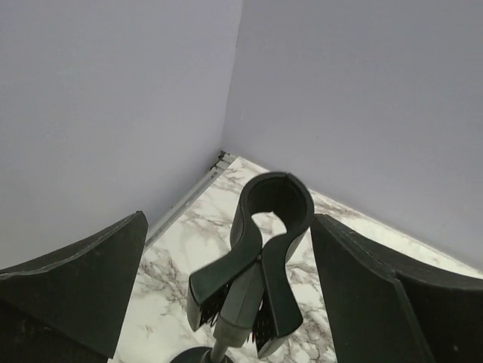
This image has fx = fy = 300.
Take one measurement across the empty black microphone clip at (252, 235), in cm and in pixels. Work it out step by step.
True size: about 9.3 cm
Edge pixels: (241, 346), (259, 175)
Apparent size = sqrt((259 - 241)^2 + (346 - 175)^2) = 172 px
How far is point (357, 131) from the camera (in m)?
0.574
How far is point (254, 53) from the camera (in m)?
0.580
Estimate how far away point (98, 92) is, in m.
0.330
